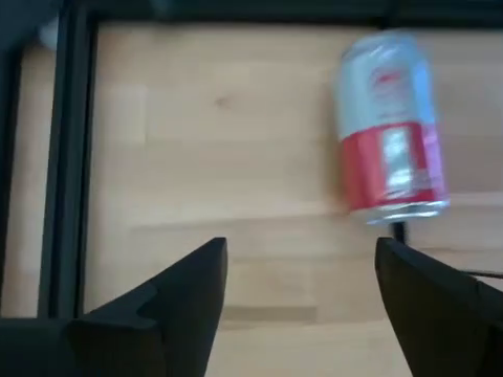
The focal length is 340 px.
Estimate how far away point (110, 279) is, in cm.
24.5
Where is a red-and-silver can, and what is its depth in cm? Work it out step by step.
Location: (391, 130)
Endpoints: (373, 34), (400, 220)
Size in pixels = sqrt((400 - 373)^2 + (220 - 34)^2) = 188 px
Actual size: about 13.3 cm
Depth = focal length * actual size / size in pixels = 340 * 13.3 / 188 = 24.1 cm
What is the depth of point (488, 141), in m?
0.287
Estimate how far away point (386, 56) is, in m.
0.235
